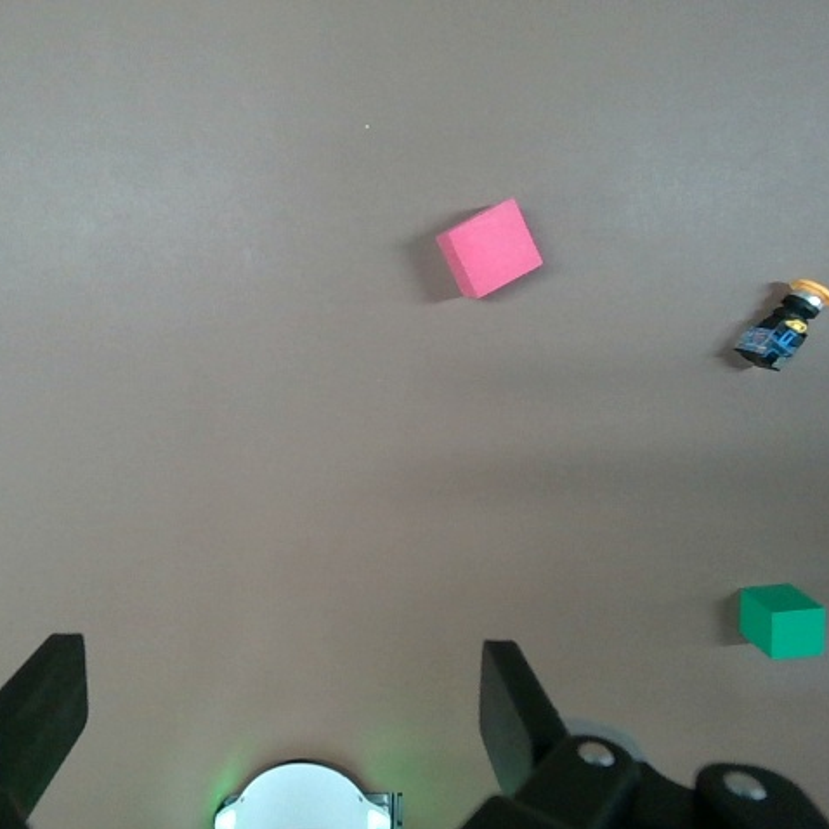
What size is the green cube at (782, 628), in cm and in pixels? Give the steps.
True size ≈ 7.0 cm
Endpoints: (782, 585), (782, 658)
Apparent size = 658 - 585 = 73 px
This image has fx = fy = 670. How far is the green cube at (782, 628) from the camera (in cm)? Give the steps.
Depth = focal length × true size / apparent size = 670 × 7.0 / 73 = 64.2 cm
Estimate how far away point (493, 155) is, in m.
0.582
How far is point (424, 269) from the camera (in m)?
0.604
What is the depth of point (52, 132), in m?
0.582
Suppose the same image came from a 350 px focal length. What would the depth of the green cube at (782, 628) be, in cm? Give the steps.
Depth = focal length × true size / apparent size = 350 × 7.0 / 73 = 33.6 cm
